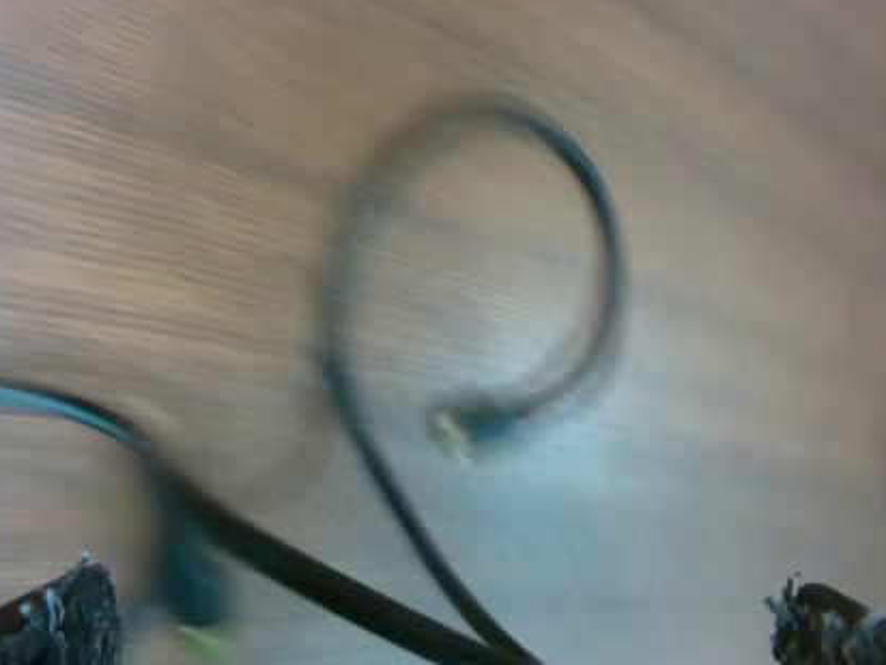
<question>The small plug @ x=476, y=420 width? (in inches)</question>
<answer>0.8 in</answer>
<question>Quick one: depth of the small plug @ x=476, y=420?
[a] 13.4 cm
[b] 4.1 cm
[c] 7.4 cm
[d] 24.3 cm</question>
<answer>d</answer>
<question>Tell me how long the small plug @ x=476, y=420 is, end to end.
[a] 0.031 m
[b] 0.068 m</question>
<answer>a</answer>
